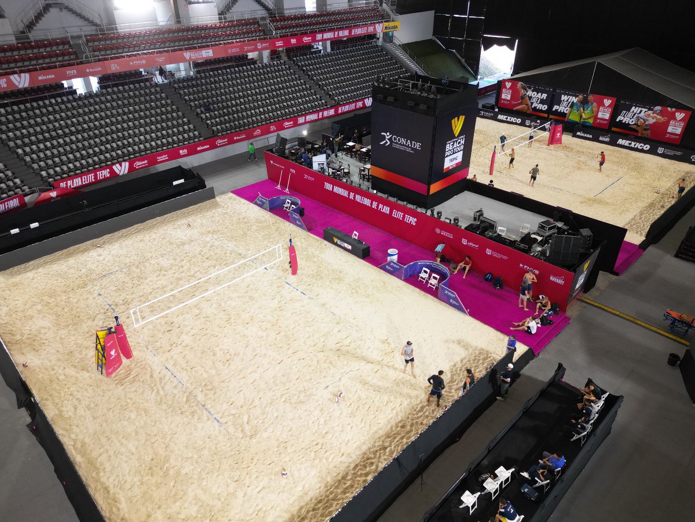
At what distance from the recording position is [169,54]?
23.9m

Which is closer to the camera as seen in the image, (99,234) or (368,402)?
(368,402)

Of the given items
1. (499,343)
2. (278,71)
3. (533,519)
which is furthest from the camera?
(278,71)

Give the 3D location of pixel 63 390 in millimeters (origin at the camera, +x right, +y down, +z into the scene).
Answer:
(-7362, 3355, 11789)

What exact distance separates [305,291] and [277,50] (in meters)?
23.9

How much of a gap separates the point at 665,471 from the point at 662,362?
12.1 ft

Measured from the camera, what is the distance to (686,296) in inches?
580

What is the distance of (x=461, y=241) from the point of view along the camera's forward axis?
16.0m

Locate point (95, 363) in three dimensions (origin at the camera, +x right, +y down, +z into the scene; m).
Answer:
(-6.98, 2.85, 12.62)

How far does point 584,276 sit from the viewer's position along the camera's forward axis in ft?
47.0

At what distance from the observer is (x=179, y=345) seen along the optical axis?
518 inches

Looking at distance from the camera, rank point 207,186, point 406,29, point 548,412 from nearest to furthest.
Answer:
point 548,412 → point 207,186 → point 406,29

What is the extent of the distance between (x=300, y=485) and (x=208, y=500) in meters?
1.89

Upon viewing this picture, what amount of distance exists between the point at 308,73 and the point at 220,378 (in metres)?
26.1

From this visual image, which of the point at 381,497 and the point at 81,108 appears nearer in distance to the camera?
the point at 381,497

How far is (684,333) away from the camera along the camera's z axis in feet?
43.0

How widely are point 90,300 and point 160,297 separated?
91.8 inches

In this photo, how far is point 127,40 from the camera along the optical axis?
81.2ft

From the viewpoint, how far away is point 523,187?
21.8 m

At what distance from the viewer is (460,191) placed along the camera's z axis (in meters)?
20.3

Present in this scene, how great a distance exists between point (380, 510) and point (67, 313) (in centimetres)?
1156

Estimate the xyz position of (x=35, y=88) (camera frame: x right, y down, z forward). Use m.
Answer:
(-16.27, -8.97, 23.69)

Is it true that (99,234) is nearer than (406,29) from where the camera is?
Yes
